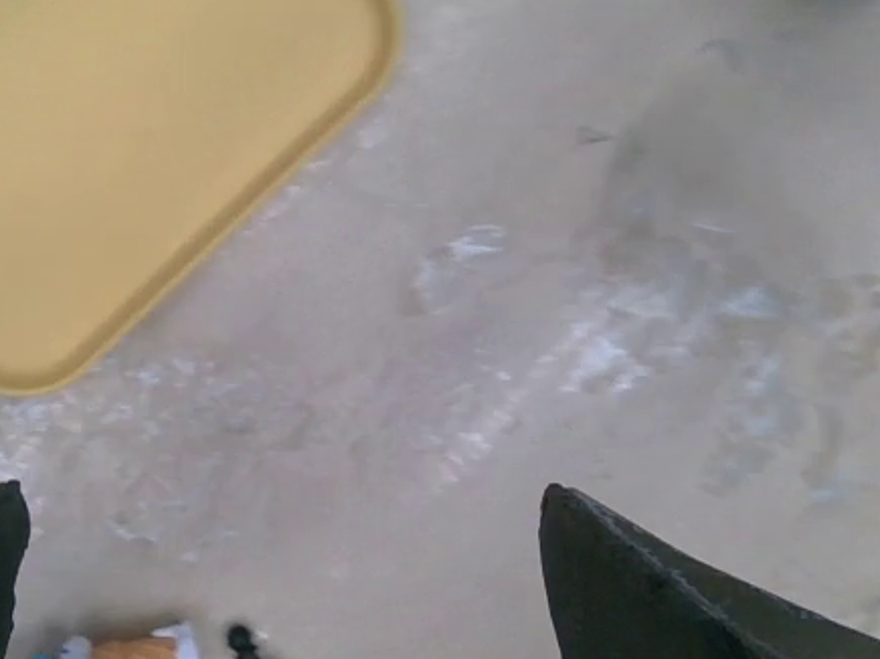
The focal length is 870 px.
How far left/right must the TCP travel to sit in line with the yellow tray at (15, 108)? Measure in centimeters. It's 11.2 centimeters to the left.
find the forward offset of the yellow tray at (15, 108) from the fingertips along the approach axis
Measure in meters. About 0.213 meters, forward only.
